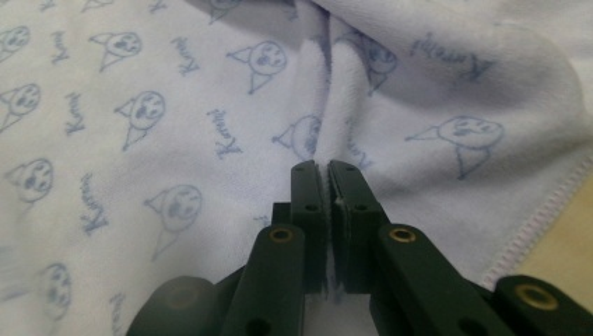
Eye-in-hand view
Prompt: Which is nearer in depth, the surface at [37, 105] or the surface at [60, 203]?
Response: the surface at [60, 203]

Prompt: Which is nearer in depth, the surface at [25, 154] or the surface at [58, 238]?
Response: the surface at [58, 238]

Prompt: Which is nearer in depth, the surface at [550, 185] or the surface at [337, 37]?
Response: the surface at [550, 185]

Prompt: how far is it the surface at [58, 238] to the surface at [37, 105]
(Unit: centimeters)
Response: approximately 9.1 centimeters

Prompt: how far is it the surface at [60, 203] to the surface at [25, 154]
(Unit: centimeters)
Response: approximately 4.4 centimeters

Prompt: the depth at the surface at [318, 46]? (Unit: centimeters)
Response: approximately 16.0 centimeters

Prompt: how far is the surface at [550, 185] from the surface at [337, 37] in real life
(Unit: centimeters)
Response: approximately 11.1 centimeters

